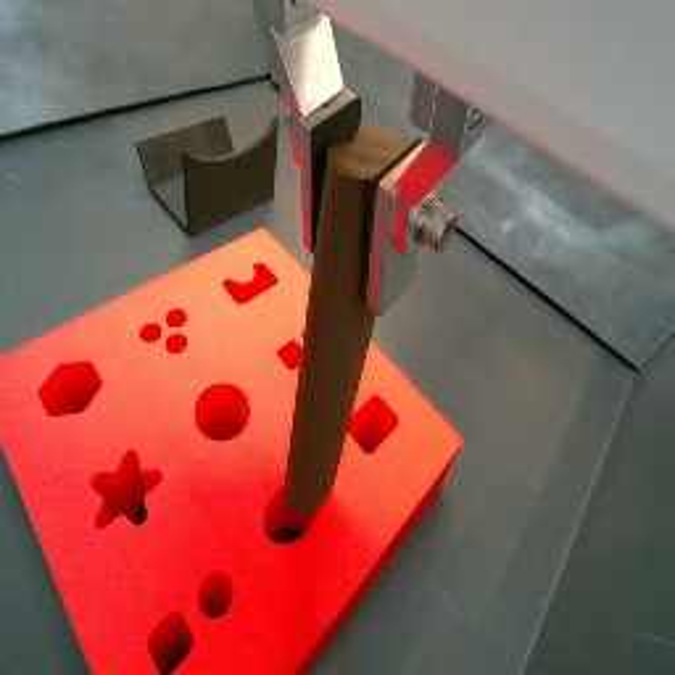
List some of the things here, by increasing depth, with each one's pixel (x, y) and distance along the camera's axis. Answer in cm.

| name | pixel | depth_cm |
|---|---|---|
| red shape sorting board | [143, 439] | 24.8 |
| brown U-shaped bracket | [196, 172] | 40.8 |

